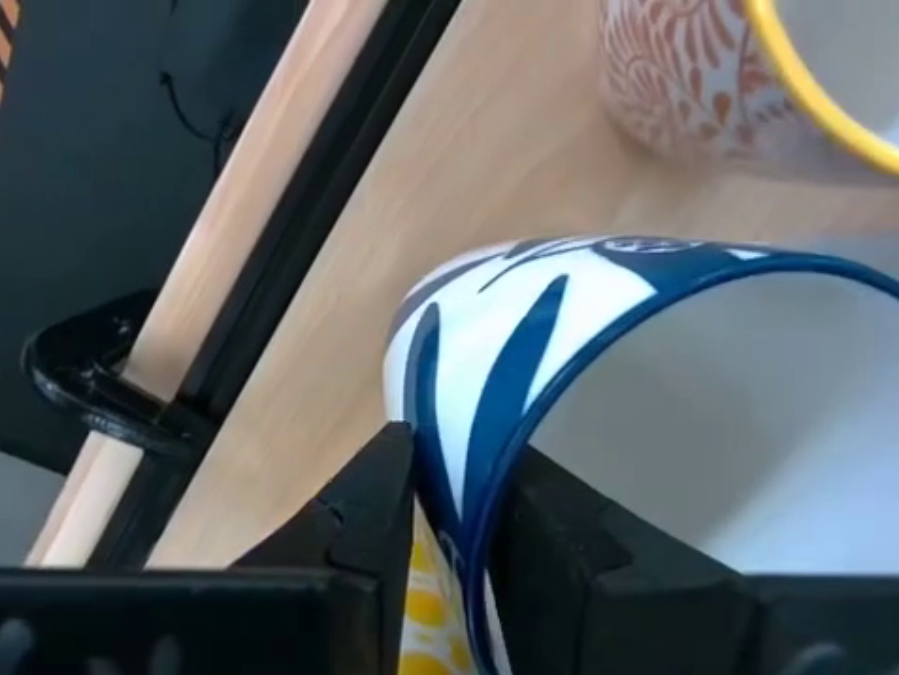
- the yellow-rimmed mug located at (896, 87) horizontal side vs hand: Right
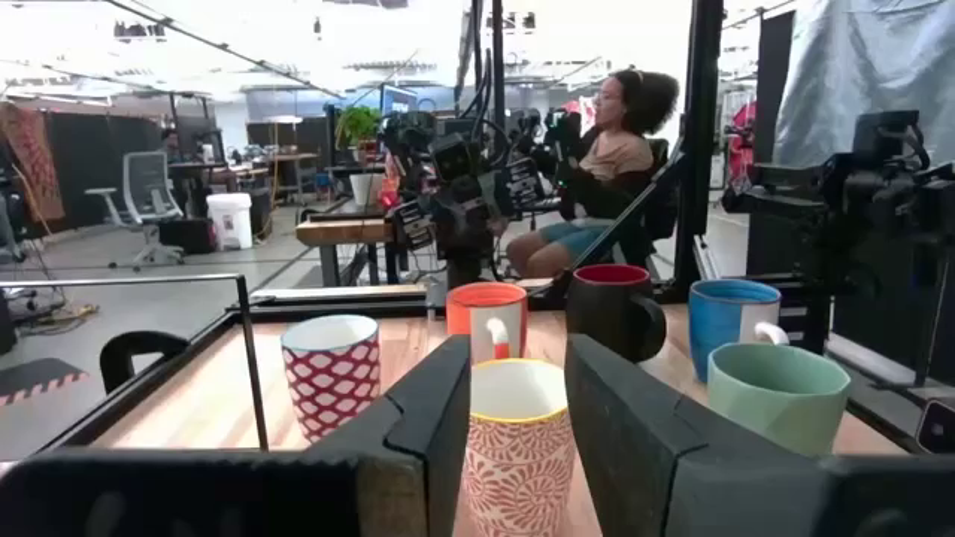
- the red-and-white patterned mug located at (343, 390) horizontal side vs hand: Left
